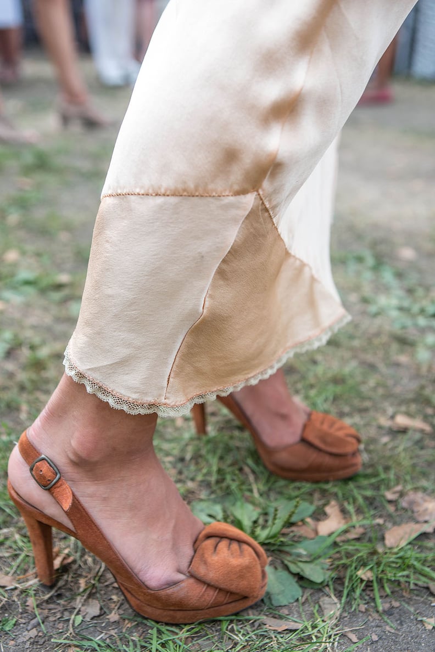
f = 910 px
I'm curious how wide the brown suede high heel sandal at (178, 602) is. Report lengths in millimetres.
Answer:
97 millimetres.
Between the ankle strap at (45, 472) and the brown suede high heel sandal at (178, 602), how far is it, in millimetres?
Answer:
157 millimetres.
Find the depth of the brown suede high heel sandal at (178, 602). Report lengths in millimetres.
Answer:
774 millimetres.
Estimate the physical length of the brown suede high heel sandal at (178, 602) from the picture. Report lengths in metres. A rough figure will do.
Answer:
0.23 metres.
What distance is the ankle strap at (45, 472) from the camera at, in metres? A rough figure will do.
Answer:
0.77 metres.
